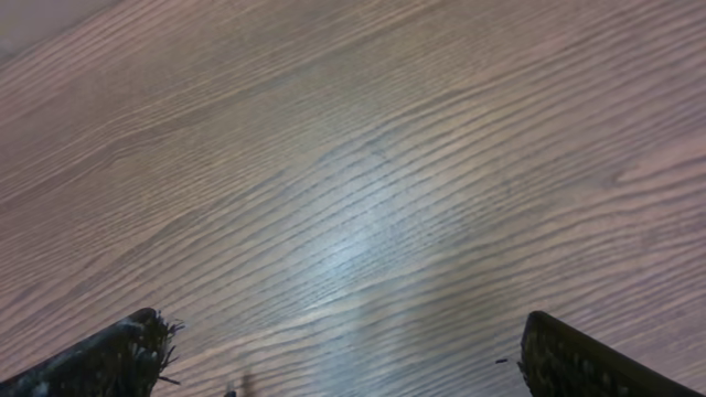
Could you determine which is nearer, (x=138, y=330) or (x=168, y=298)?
(x=138, y=330)

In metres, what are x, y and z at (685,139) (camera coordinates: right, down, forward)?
(0.260, -0.044, 0.275)

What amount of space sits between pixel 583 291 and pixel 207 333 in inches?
11.90

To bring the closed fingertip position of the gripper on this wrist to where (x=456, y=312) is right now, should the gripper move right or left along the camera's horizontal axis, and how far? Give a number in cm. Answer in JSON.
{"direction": "right", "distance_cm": 8.3}

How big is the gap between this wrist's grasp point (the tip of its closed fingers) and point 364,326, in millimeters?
204

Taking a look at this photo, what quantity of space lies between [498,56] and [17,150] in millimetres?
484

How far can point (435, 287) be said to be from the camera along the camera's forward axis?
283 mm

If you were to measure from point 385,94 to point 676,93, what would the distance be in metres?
0.231

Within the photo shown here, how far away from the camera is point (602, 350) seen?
0.069m

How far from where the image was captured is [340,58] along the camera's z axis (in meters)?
0.330

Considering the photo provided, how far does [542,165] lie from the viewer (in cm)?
28.7

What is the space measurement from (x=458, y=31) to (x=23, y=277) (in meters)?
0.469

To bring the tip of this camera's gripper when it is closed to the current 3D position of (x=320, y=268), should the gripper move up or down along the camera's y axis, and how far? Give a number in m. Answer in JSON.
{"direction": "down", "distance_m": 0.025}

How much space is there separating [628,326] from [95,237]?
1.492 feet

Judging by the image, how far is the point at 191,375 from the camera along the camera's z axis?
0.300 metres

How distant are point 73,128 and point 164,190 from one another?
13.0cm

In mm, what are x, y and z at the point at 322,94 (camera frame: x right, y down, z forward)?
(-25, -94, 327)

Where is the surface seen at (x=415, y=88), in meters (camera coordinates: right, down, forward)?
(0.058, -0.095, 0.314)

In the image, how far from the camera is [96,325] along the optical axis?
0.321 metres

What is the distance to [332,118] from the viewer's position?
32.1 centimetres

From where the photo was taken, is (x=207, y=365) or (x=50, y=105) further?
(x=50, y=105)

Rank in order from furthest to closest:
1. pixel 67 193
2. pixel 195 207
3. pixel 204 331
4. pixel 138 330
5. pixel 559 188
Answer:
pixel 67 193 → pixel 195 207 → pixel 204 331 → pixel 559 188 → pixel 138 330

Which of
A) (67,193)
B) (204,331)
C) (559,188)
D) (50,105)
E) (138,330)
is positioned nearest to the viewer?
(138,330)

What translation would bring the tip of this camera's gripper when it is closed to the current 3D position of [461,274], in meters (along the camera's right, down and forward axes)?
(0.089, 0.026, 0.187)

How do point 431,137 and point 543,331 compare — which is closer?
point 543,331

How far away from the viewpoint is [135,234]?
331mm

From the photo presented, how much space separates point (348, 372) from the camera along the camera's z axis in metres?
0.282
